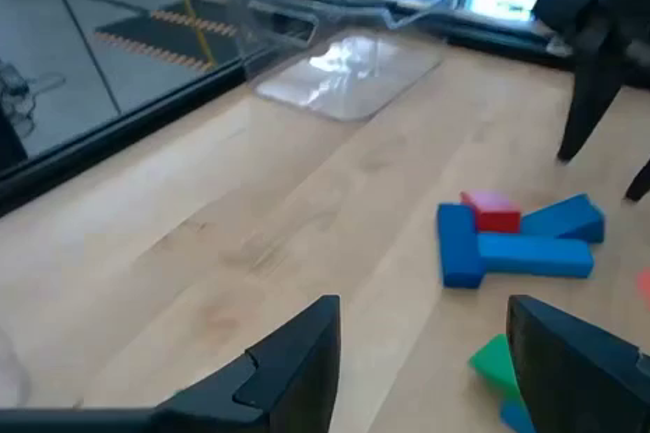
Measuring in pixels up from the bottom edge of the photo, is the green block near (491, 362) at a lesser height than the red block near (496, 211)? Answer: yes
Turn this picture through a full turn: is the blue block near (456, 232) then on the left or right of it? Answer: right
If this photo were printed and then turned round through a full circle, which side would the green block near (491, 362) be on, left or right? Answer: right
